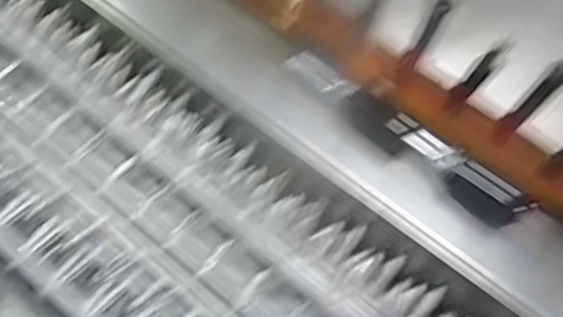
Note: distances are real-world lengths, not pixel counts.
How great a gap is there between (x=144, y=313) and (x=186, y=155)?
16.3cm

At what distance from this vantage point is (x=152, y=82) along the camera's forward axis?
705mm

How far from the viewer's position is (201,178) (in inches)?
25.86

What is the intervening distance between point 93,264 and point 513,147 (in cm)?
41.8

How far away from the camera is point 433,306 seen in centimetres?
63.6

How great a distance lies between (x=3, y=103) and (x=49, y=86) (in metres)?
0.057

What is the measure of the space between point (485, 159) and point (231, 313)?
0.915 ft

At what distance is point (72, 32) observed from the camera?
70.6cm

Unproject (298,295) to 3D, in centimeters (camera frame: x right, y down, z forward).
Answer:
(1.4, 13.2, 64.0)

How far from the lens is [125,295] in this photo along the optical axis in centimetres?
64.8

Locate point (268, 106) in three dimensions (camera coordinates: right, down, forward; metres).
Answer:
(-0.018, -0.062, 0.758)

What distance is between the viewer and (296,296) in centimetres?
64.0

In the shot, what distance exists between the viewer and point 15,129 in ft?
2.285

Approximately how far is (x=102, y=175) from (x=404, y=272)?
1.079 feet

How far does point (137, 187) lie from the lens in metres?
0.670

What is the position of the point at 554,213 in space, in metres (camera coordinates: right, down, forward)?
(0.239, 0.047, 0.597)

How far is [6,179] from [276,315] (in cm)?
32.5

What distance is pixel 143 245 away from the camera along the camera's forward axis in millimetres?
656
